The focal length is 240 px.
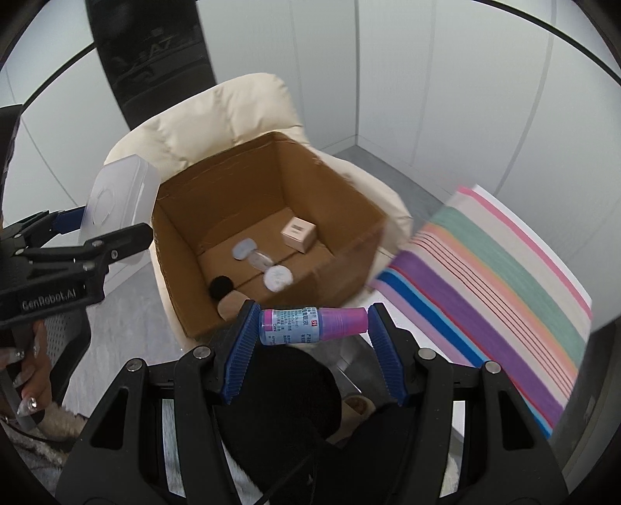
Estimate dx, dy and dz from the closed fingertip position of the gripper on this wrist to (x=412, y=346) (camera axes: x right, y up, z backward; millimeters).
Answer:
(37, -1, 51)

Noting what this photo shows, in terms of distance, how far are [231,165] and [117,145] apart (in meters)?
0.294

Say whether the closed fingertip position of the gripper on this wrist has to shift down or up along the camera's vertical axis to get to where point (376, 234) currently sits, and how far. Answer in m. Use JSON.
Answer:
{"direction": "up", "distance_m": 0.050}

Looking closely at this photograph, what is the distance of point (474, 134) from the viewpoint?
27.84 inches

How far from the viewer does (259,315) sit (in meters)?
0.112

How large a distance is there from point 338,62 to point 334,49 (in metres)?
0.078

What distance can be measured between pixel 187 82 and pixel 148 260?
2.782 ft

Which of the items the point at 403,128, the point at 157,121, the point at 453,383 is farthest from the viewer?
the point at 403,128

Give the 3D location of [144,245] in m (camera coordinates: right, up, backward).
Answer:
(-0.109, 0.000, -0.131)

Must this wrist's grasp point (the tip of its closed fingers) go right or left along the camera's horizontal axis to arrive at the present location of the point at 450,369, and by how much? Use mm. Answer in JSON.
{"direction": "right", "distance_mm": 45}

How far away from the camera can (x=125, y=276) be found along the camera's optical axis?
953mm

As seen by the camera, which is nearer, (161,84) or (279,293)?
(279,293)

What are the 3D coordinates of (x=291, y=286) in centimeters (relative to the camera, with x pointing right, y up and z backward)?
(-1.9, -4.1, -24.2)

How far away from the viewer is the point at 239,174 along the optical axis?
1.420 ft

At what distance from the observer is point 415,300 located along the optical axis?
380 millimetres

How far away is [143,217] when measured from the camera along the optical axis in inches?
5.50

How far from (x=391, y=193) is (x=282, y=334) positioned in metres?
0.394

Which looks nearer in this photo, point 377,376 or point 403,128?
point 377,376

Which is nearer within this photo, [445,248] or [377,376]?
[445,248]

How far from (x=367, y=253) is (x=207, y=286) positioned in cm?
32.8

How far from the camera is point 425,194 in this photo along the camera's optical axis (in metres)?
1.104

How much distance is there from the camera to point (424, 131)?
916mm

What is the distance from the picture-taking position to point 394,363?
0.241 ft

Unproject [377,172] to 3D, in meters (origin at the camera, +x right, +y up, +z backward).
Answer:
(0.358, 0.396, -1.220)

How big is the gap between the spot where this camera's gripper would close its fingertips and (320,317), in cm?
1.9

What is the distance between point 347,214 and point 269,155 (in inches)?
7.94

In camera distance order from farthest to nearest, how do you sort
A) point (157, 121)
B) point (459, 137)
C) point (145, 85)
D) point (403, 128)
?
point (403, 128)
point (459, 137)
point (145, 85)
point (157, 121)
